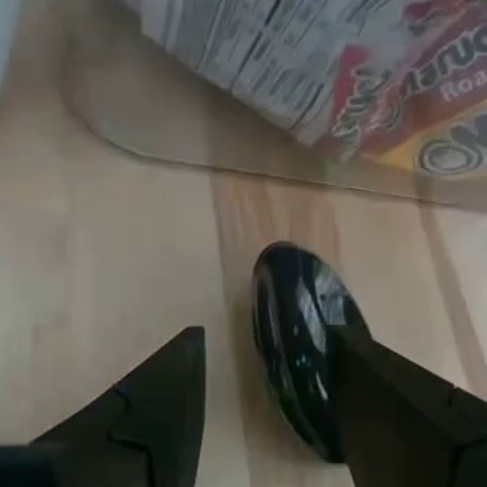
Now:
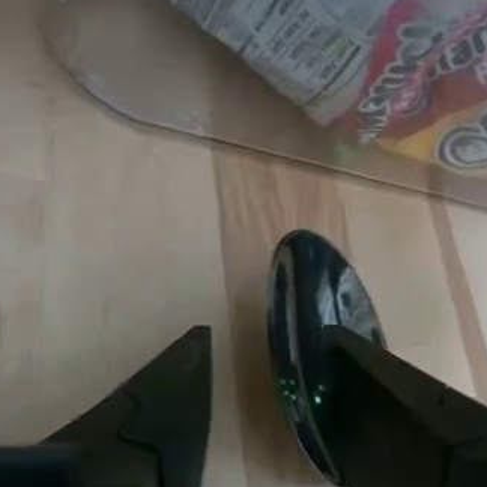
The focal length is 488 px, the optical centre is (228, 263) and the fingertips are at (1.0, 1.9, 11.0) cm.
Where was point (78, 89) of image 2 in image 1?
[92, 134]
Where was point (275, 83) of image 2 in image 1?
[262, 113]
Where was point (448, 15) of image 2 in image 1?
[391, 57]
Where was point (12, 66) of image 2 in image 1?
[38, 120]
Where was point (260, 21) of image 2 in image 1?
[240, 67]
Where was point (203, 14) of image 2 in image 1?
[196, 62]
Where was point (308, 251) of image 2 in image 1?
[287, 261]
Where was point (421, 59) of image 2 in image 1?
[377, 91]
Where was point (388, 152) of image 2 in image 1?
[377, 164]
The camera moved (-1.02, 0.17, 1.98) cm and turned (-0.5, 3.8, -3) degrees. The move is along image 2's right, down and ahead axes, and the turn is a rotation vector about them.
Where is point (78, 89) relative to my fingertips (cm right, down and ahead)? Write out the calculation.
Same point in image 1: (92, 134)
Lens distortion: small
With the camera's turn undone = (92, 134) rotated by (0.5, -3.8, 3) degrees = (63, 119)
Shift in y = 119 - 89 = 30 px
Pixels from centre = 119 - 263 = -144 px
Depth = (focal length * move down - pixels from centre * move ahead) / shift = (488 * 0.17 - (-144) * 1.98) / 30 = (82.96 - (-285.12)) / 30 = 368.08 / 30 = 12.3 cm
Right of the camera = (x - centre x) * depth / focal length = (78 - 228) * 12.3 / 488 = -3.8 cm
Down from the camera = (y - centre y) * depth / focal length = (89 - 263) * 12.3 / 488 = -4.4 cm
Offset = (right, down, depth) - fingertips = (-3.8, -4.4, 12.3) - (1.0, 1.9, 11.0) = (-4.8, -6.3, 1.3) cm
Between the fingers? no
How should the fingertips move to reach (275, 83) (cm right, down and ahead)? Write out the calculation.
Same point in image 1: (262, 113)
Lens distortion: small
With the camera's turn undone = (262, 113) rotated by (0.5, -3.8, 3) degrees = (238, 110)
Shift in x = 238 - 275 = -37 px
Pixels from centre = 238 - 228 = 10 px
Depth = (focal length * move right - pixels from centre * move ahead) / shift = (488 * (-1.02) - 10 * 1.98) / (-37) = (-497.76 - 19.8) / (-37) = -517.56 / (-37) = 14.0 cm
Right of the camera = (x - centre x) * depth / focal length = (275 - 228) * 14.0 / 488 = 1.3 cm
Down from the camera = (y - centre y) * depth / focal length = (83 - 263) * 14.0 / 488 = -5.2 cm
Offset = (right, down, depth) - fingertips = (1.3, -5.2, 14.0) - (1.0, 1.9, 11.0) = (0.3, -7.1, 3.0) cm
Between the fingers? no
